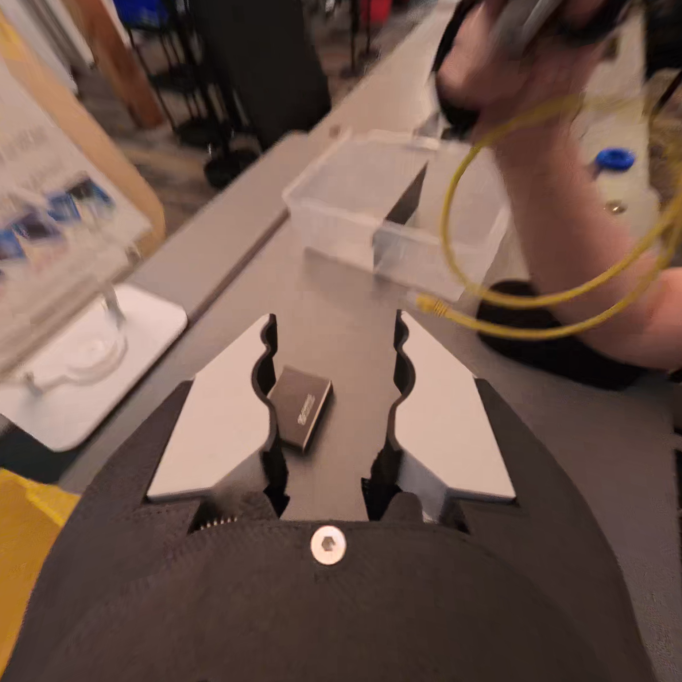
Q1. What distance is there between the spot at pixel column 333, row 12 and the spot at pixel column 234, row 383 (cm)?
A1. ~544.7 centimetres

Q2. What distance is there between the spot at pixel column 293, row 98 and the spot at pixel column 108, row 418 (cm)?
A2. ~99.5 centimetres

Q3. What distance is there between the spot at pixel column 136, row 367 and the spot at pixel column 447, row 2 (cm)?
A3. ~193.7 centimetres

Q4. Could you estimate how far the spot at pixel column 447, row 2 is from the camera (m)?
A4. ~1.310 metres

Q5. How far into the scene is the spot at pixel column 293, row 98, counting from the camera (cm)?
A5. ~88.8 centimetres

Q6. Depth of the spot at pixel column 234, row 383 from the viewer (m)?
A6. ~0.090 metres

